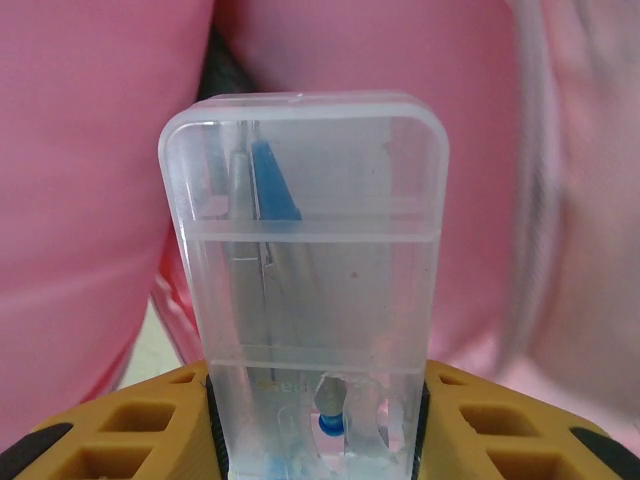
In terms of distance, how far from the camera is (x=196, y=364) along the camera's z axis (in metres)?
0.09

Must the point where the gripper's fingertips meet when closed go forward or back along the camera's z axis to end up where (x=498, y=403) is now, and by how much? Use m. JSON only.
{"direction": "back", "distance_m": 0.023}

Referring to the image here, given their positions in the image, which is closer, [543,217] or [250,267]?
[250,267]

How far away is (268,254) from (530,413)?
0.05 m

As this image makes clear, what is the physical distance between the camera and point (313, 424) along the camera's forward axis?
82 millimetres

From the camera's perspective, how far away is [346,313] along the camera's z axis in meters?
0.07

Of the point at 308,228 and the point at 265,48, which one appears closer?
the point at 308,228

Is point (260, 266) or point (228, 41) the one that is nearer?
point (260, 266)

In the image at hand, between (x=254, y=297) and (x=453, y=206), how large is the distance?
0.12 meters

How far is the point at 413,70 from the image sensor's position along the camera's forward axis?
16.5cm

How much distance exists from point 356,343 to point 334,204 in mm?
27

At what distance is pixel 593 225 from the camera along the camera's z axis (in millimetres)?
146

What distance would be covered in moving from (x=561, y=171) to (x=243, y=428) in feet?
0.46

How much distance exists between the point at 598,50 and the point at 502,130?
0.130 feet

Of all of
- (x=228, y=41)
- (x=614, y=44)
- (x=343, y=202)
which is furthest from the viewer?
(x=228, y=41)

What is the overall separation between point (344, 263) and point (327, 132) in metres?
0.02

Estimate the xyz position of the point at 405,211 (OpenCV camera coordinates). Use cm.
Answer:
(1.4, -0.4, 6.4)

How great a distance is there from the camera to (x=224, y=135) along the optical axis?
0.06 meters

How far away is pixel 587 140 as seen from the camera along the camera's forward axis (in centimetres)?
14.2

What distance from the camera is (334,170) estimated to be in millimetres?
63

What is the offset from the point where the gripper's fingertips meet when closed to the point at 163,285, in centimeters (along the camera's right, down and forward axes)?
(-10.1, -0.6, 15.2)

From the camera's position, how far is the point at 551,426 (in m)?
0.06

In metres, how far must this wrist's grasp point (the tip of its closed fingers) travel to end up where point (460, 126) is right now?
0.12

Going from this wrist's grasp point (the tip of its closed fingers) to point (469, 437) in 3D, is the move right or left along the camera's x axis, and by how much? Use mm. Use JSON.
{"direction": "right", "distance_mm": 22}

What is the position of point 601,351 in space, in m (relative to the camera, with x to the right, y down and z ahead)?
(0.114, 0.046, 0.158)

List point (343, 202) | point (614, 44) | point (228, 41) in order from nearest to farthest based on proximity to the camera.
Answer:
1. point (343, 202)
2. point (614, 44)
3. point (228, 41)

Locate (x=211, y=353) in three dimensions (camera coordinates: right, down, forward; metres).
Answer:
(-0.022, 0.023, 0.078)
